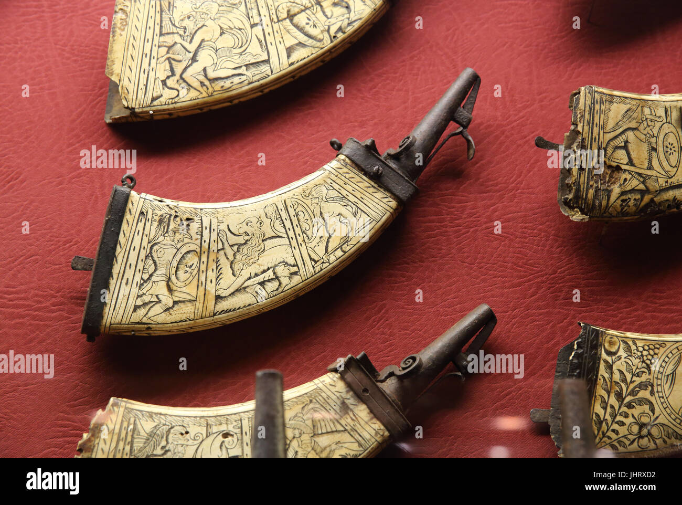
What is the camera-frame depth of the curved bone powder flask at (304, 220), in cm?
74.7
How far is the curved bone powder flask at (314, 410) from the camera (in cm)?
71.8
